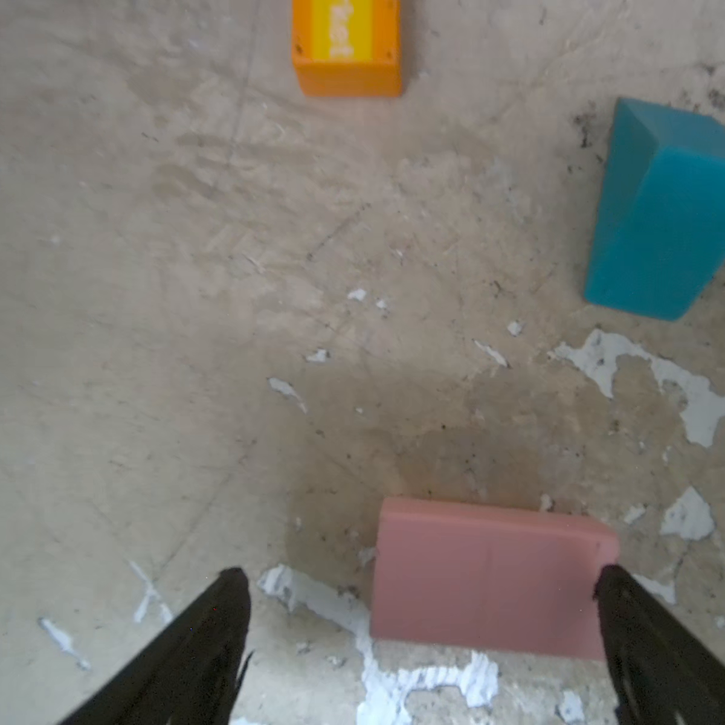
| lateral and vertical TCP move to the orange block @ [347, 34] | Left by 17 millimeters, then up by 110 millimeters |
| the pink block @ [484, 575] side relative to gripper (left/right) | Right |
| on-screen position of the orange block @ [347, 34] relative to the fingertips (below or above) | Above |
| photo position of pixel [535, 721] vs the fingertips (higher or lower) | Lower |
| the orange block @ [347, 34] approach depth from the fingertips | 68 millimeters |
